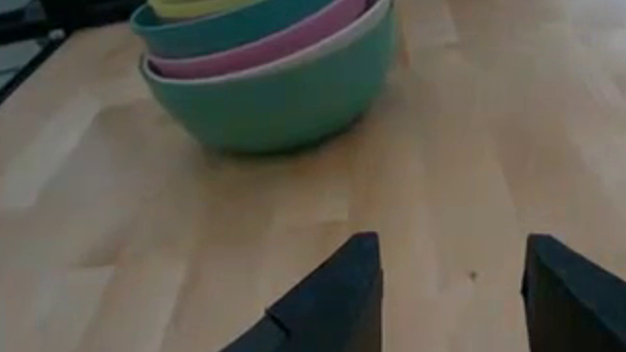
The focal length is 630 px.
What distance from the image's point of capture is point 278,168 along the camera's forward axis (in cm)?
40.8

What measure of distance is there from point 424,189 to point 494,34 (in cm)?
21.3

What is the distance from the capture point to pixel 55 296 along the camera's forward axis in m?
0.353

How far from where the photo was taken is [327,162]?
0.399 metres

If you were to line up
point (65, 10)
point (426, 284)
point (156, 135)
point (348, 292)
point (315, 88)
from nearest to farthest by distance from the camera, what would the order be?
point (348, 292), point (426, 284), point (315, 88), point (156, 135), point (65, 10)

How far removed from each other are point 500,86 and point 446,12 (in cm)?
16.3

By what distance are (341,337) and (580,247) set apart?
0.811 feet

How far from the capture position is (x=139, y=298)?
0.334 metres

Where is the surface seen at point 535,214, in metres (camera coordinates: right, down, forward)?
(0.114, 0.020, 0.312)

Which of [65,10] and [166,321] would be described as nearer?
[166,321]

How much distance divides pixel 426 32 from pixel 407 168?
20.6 cm

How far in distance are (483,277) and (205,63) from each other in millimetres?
197

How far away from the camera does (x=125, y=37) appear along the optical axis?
2.313 feet

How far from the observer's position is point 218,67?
1.202 ft

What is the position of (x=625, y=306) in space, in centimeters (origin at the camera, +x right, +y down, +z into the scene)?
(3.8, 1.6, 7.3)

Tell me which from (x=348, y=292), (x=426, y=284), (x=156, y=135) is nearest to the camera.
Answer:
(x=348, y=292)

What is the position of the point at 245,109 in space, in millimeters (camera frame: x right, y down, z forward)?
(-38, -38, 370)

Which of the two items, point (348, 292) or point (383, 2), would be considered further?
point (383, 2)

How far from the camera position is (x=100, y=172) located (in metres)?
0.460

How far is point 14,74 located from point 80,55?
0.221ft

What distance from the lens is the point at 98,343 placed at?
1.033 feet

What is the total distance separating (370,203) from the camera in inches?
13.93

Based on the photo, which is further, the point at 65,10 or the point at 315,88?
the point at 65,10
